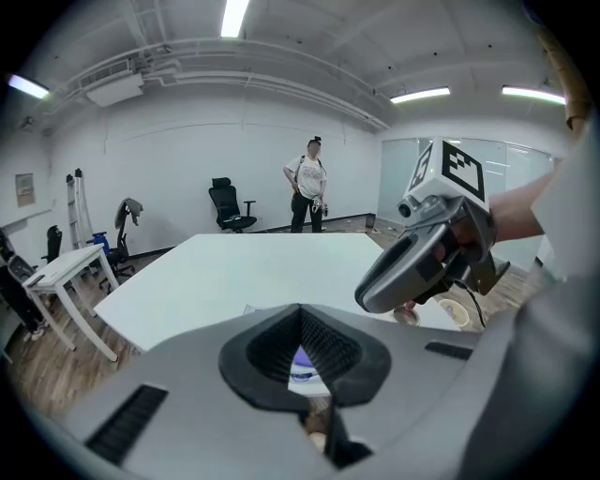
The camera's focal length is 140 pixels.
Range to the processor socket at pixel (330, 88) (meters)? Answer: Not in view
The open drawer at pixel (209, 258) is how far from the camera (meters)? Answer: No open drawer in this image
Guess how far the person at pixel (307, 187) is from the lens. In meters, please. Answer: Around 1.9 m
